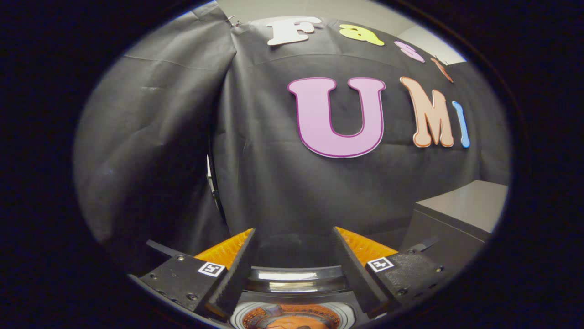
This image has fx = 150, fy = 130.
Q1. How far off is the black cloth wall at (282, 183) from whoever took this picture (millimetres)?
A1. 447 mm

Q2. In this image, is point (373, 197) over 700 mm away from the camera?
A2. Nope

Q3. Work out how far point (196, 89) is from the camera's viewpoint. I need it in millimetres.
A3. 234 mm

